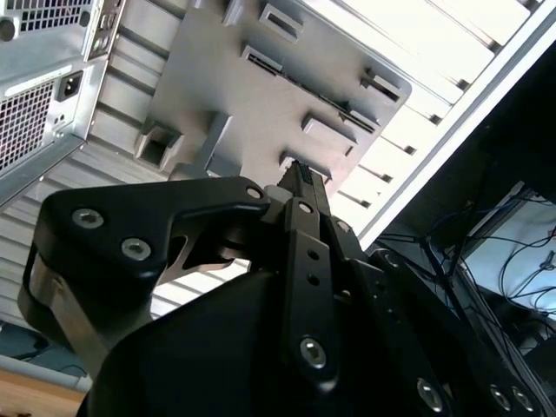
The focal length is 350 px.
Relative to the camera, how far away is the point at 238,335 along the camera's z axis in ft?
0.231

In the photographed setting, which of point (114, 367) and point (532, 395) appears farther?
point (532, 395)

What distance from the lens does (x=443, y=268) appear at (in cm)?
117.3

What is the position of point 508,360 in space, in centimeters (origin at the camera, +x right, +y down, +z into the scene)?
(70.6, 47.3, 103.7)

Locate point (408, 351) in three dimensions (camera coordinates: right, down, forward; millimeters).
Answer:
(29, 33, 76)

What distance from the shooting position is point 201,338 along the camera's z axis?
0.066 metres

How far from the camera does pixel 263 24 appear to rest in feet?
0.995

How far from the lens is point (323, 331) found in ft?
0.239

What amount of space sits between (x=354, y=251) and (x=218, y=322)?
60 millimetres

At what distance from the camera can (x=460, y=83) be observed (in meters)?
0.336

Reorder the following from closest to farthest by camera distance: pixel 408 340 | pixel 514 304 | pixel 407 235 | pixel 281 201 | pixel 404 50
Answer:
pixel 408 340
pixel 281 201
pixel 404 50
pixel 407 235
pixel 514 304

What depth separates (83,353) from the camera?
2.80 inches

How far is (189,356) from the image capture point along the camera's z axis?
0.062 metres

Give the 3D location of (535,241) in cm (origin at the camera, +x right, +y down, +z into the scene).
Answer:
(98.4, 13.8, 129.5)

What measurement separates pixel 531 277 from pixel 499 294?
0.449ft

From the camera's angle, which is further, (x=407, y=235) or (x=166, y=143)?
(x=407, y=235)

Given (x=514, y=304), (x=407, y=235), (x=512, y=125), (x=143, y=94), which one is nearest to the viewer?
(x=143, y=94)

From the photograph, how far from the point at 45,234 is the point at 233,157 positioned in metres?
0.305

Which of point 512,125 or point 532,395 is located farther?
point 512,125

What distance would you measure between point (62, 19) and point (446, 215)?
1.393 meters

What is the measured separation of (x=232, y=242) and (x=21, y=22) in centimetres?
17.8

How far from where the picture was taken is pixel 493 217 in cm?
118.6

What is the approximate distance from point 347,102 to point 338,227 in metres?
0.242
